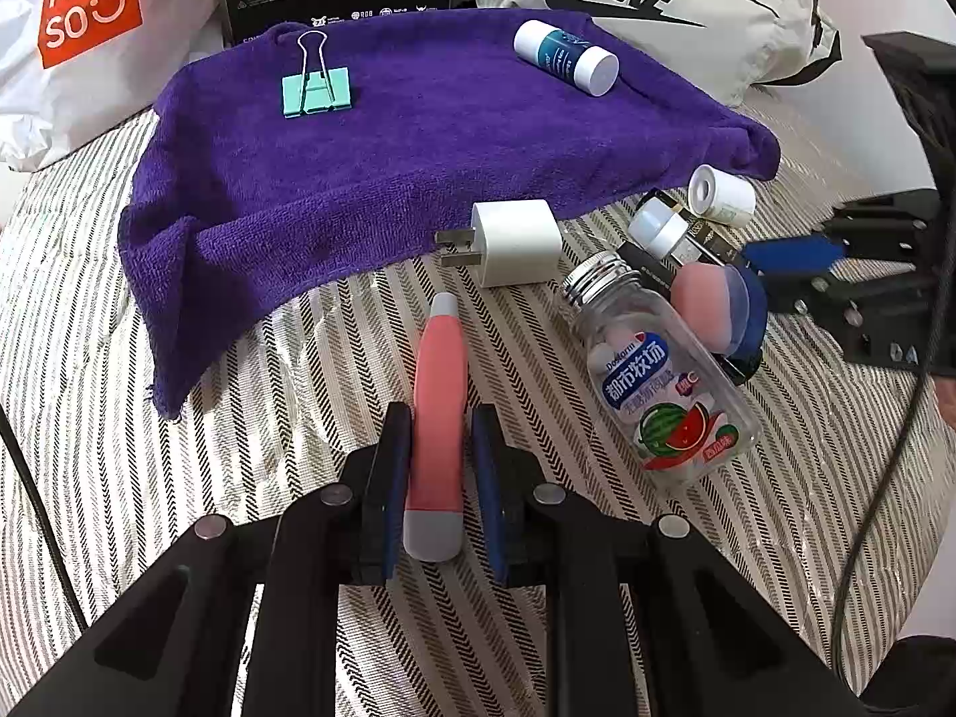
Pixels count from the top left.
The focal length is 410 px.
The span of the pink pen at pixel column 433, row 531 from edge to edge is 1.4 cm.
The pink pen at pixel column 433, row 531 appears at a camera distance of 10.3 cm.
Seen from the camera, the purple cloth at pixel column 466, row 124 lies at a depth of 21.6 cm.
